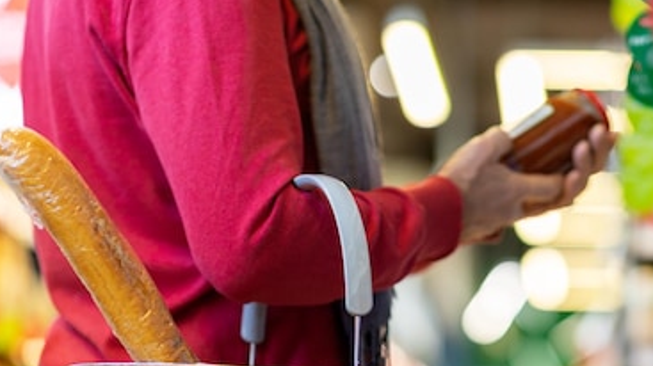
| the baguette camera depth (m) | 2.01 |
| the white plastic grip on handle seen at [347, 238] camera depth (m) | 2.02 |
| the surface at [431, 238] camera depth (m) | 2.23 |
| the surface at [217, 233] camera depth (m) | 2.09 |
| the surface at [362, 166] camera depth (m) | 2.29 |
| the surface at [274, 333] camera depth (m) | 2.23 |
